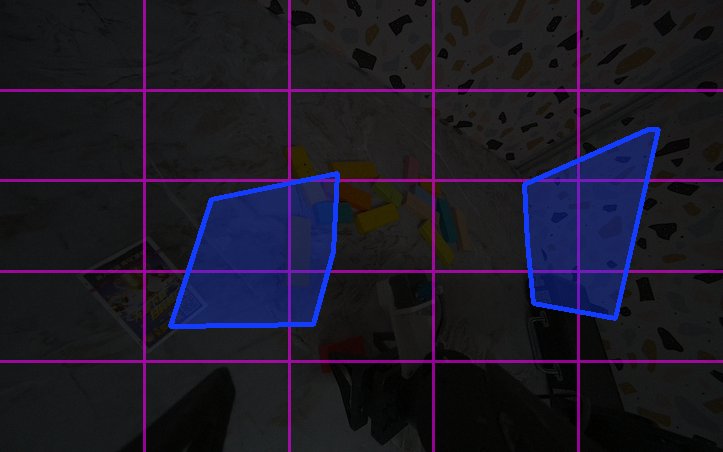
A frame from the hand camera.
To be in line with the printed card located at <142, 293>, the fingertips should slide 203 mm to the left.
